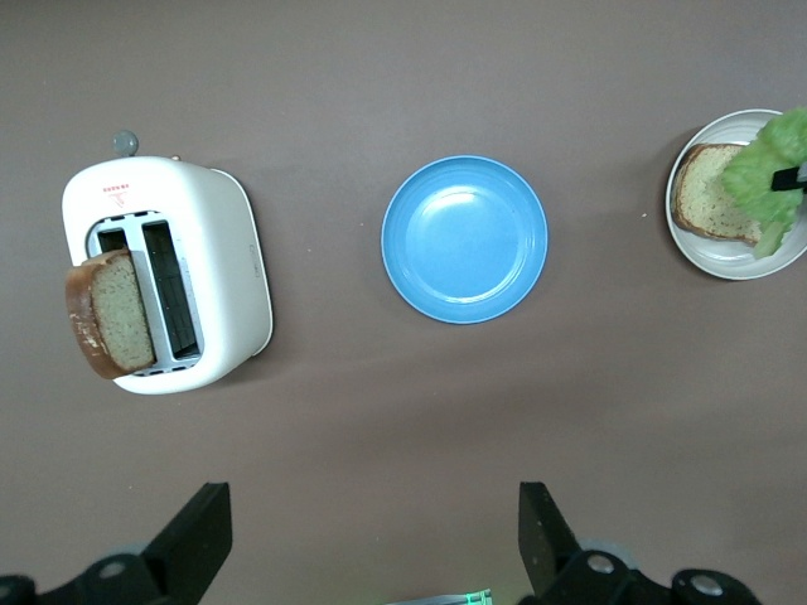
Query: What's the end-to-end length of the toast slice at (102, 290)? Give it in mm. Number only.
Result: 100
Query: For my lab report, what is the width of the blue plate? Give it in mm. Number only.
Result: 200
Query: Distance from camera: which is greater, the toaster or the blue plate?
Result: blue plate
